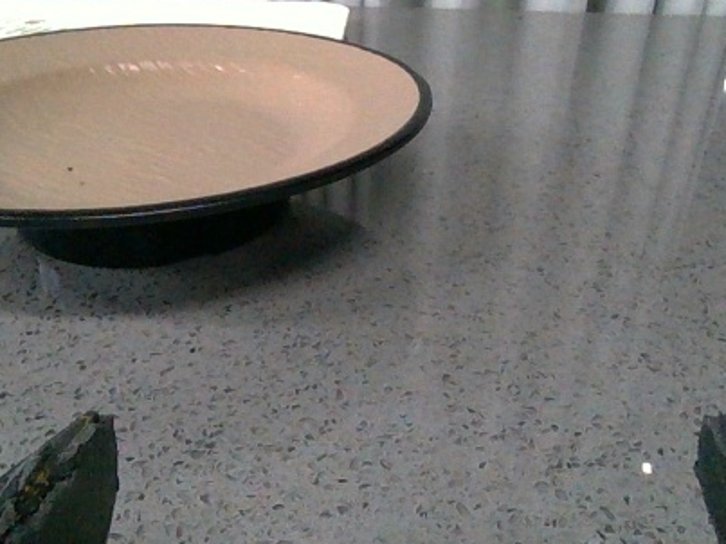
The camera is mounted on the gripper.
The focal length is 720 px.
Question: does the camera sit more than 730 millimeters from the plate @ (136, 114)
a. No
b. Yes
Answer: a

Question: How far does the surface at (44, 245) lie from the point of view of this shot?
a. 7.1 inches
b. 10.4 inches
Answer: b

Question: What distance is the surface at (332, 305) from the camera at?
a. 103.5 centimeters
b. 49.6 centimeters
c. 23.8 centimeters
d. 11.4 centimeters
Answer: c

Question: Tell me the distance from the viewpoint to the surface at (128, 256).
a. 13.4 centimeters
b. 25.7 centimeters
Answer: b

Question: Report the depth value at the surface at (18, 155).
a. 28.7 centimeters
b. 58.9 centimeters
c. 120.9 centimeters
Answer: a

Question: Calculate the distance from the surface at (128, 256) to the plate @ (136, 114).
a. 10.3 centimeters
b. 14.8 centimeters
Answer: a

